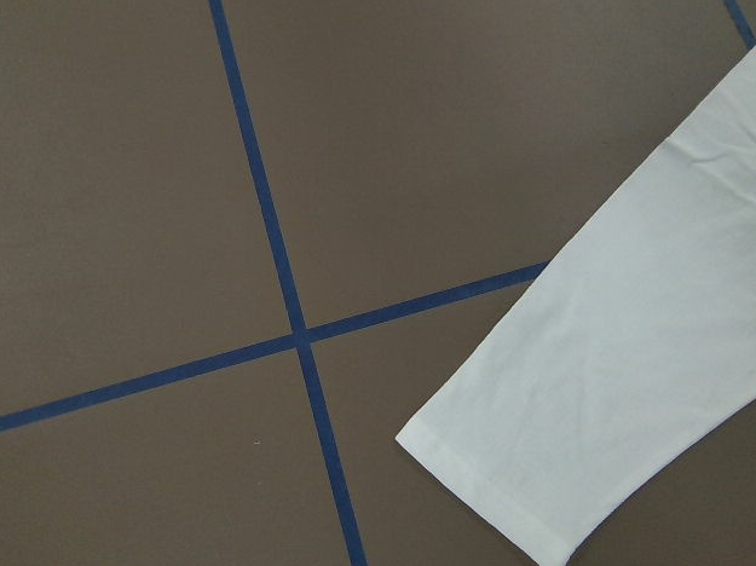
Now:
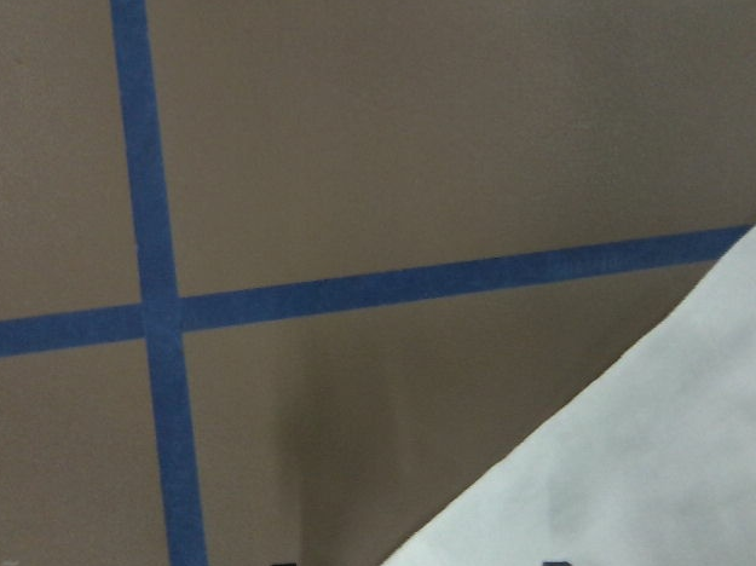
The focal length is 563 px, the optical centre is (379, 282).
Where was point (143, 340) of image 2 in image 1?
[295, 348]
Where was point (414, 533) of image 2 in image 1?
[415, 413]
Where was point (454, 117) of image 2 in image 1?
[407, 238]
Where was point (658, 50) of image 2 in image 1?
[494, 192]
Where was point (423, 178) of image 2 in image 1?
[398, 265]
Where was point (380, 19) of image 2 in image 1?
[370, 204]
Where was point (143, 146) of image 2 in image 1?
[284, 272]
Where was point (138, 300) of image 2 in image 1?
[291, 333]
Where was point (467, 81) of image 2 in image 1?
[411, 222]
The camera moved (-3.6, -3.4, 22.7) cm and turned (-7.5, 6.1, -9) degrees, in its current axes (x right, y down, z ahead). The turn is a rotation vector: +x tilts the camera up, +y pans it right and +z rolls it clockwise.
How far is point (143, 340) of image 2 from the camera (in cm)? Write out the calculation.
In image 1: (295, 348)
Lens distortion: small
Without the rotation = (295, 348) rotated by (7.5, -6.1, 9) degrees = (230, 256)
Parallax in x = 230 - 143 = 87 px
Pixels from centre = 230 - 379 = -149 px
Depth = (focal length · move right - pixels from centre · move ahead) / parallax = (563 · (-3.6) - (-149) · 22.7) / 87 = (-2026.8 - (-3382.3)) / 87 = 1355.5 / 87 = 15.6 cm
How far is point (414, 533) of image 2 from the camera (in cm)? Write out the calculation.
In image 1: (415, 413)
Lens distortion: small
Without the rotation = (415, 413) rotated by (7.5, -6.1, 9) degrees = (340, 337)
Parallax in y = 337 - 533 = -196 px
Pixels from centre = 337 - 282 = 55 px
Depth = (focal length · move down - pixels from centre · move ahead) / parallax = (563 · (-3.4) - 55 · 22.7) / (-196) = (-1914.2 - 1248.5) / (-196) = -3162.7 / (-196) = 16.1 cm
